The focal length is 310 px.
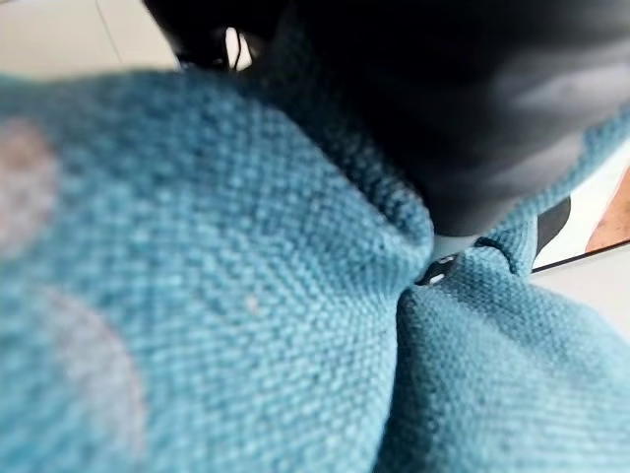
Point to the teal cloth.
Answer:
[245, 297]

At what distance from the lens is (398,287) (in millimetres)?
74

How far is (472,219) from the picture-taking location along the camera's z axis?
0.073m

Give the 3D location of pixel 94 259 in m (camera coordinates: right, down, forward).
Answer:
(-0.032, 0.001, 0.043)

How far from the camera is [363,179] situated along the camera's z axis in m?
0.064

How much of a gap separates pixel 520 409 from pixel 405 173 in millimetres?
62

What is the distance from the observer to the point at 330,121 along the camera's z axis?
2.36 inches

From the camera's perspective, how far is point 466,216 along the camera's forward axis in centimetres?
7.3

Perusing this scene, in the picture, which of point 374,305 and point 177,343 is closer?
point 177,343

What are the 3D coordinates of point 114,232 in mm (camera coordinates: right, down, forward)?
(-29, -3, 44)

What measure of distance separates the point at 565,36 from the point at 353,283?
0.050m

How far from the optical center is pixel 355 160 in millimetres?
63

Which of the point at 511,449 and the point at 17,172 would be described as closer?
the point at 17,172

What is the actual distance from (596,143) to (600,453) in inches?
2.68

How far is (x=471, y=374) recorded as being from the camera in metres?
0.078

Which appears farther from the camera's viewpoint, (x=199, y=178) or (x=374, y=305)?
(x=374, y=305)

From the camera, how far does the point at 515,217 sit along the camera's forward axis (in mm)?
78

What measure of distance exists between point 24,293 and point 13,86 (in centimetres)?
3.0
